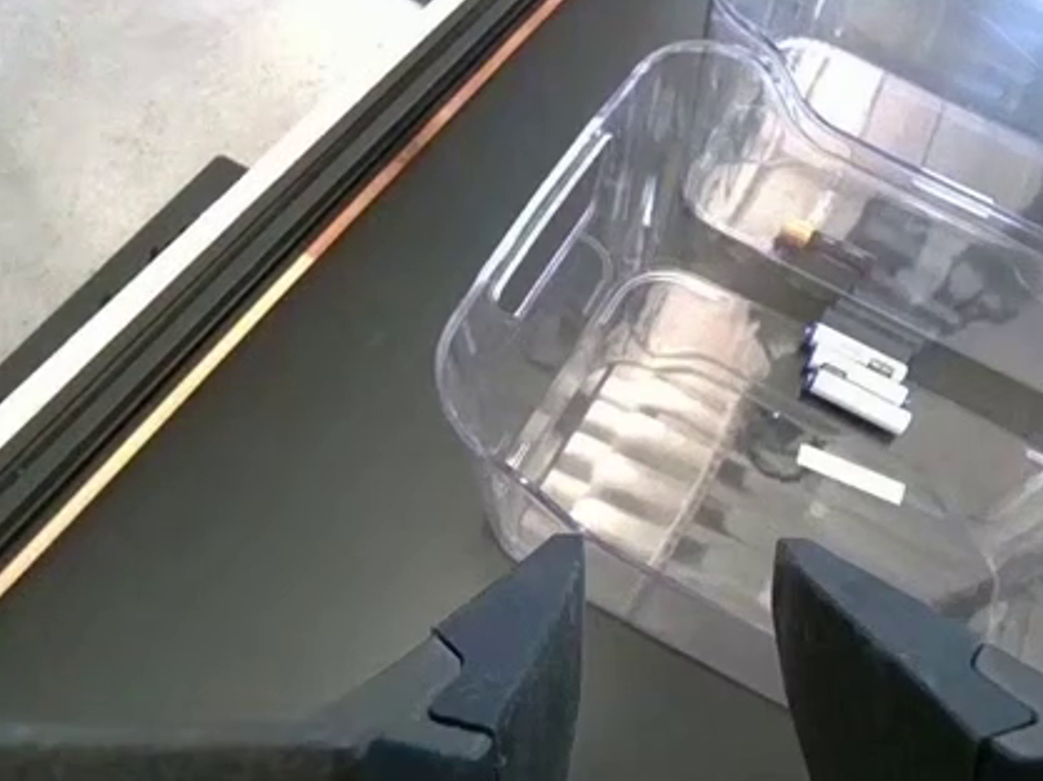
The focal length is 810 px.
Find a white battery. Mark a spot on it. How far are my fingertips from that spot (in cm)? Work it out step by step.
Where the fingertips would meet: at (682, 580), depth ~ 11.0 cm
White battery: at (831, 384), depth ~ 32.0 cm
Ahead = object depth - fingertip depth = 32.0 - 11.0 = 21.0 cm
Right of the fingertips ~ 7.8 cm
Down from the fingertips ~ -4.1 cm
Total distance = sqrt(ahead**2 + right**2 + down**2) = sqrt(21.0**2 + 7.8**2 + (-4.1)**2) = 22.8 cm
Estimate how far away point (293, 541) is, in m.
0.28
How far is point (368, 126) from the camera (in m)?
0.35
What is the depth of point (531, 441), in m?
0.30
